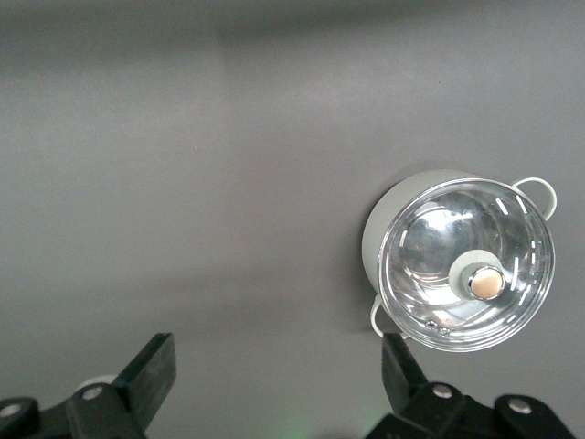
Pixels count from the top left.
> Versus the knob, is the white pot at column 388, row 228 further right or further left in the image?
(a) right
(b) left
b
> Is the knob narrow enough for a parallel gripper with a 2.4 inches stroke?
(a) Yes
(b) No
a
